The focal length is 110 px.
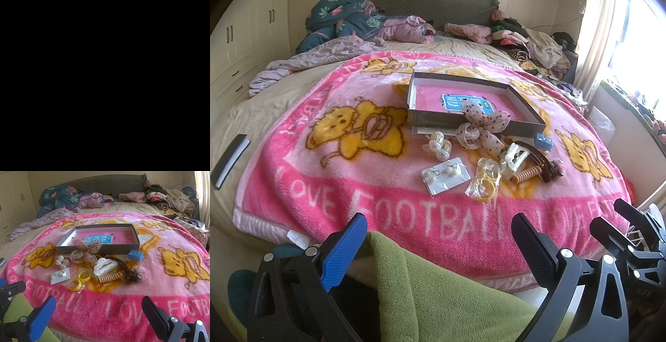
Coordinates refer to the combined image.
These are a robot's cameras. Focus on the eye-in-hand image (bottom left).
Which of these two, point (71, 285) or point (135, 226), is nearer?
point (71, 285)

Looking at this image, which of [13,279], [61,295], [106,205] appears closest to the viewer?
[61,295]

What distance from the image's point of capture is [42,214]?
1.21 meters

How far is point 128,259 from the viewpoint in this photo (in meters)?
0.32

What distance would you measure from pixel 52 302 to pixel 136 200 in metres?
1.81

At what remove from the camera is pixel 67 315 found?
0.21 meters

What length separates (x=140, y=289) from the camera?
235mm

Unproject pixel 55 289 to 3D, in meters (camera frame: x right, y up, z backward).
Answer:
(-0.139, -0.090, -0.263)

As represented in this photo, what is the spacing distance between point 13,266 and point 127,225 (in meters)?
0.59

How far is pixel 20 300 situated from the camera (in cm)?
18.5

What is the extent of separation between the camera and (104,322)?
0.619ft

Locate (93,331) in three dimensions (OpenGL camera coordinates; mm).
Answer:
(-23, -154, -178)

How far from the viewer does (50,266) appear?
0.33m

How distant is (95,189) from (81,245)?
205.6cm

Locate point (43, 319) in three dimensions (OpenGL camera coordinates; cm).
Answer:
(-5.6, -5.6, -7.1)

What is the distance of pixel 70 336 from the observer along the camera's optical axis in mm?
179

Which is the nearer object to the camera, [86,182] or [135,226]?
[135,226]

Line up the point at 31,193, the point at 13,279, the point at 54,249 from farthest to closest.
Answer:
the point at 31,193
the point at 54,249
the point at 13,279

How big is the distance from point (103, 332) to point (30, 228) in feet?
4.09

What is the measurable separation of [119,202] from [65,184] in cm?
134.7

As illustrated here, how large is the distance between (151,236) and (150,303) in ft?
1.43

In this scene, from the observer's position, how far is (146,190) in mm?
1610

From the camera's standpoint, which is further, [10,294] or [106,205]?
[106,205]
